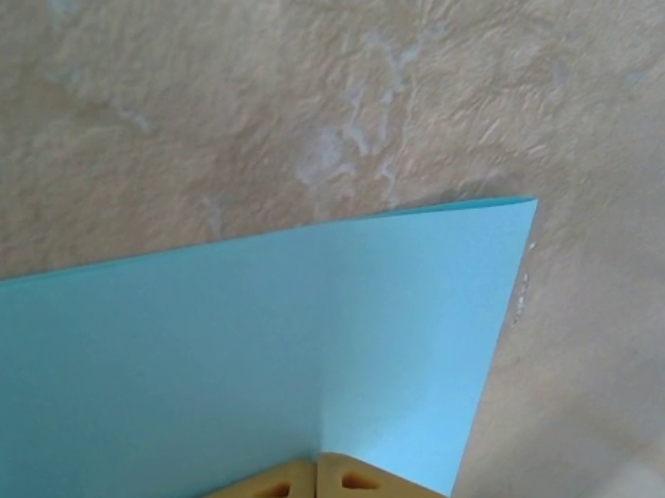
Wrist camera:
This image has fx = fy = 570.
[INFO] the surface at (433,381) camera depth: 10.3 centimetres
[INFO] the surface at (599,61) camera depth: 10.2 centimetres
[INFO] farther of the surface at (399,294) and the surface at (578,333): the surface at (578,333)
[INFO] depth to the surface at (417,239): 8.5 centimetres
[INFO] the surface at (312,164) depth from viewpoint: 6.9 centimetres
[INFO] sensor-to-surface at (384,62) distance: 7.0 centimetres
